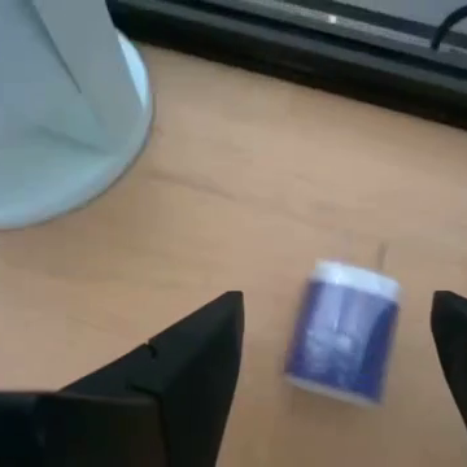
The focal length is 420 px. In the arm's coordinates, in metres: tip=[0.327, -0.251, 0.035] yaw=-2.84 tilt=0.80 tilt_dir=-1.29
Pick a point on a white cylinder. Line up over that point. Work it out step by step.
White cylinder: pixel (3, 104)
Where the gripper would land: (331, 319)
Offset right in the picture ≈ -0.088 m
Offset up in the picture ≈ 0.048 m
Picture right, in the arm's axes = (cos(yaw), sin(yaw)) = (cos(-2.84), sin(-2.84)) = (-0.955, -0.297)
Picture up, in the arm's axes = (-sin(yaw), cos(yaw)) = (0.297, -0.955)
Move = offset right × picture right + offset up × picture up = -0.088 × (-0.955, -0.297) + 0.048 × (0.297, -0.955) = (0.098, -0.020) m
Target = tip + move = (0.327, -0.251) + (0.098, -0.020) = (0.425, -0.271) m
Distance to move = √(0.098² + (-0.020)²) = 0.100 m
Lined up before moving (within 0.02 m)? 0.100 ≥ 0.02, so no
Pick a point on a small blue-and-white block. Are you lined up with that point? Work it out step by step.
Small blue-and-white block: pixel (343, 328)
Where the gripper would land: (331, 319)
Offset right in the picture ≈ 0.004 m
Offset up in the picture ≈ -0.002 m
Picture right, in the arm's axes = (cos(yaw), sin(yaw)) = (cos(-2.84), sin(-2.84)) = (-0.955, -0.297)
Picture up, in the arm's axes = (-sin(yaw), cos(yaw)) = (0.297, -0.955)
Move = offset right × picture right + offset up × picture up = 0.004 × (-0.955, -0.297) + (-0.002) × (0.297, -0.955) = (-0.004, 0.001) m
Target = tip + move = (0.327, -0.251) + (-0.004, 0.001) = (0.323, -0.250) m
Distance to move = √((-0.004)² + 0.001²) = 0.004 m
Lined up (within 0.02 m)? 0.004 < 0.02, so yes
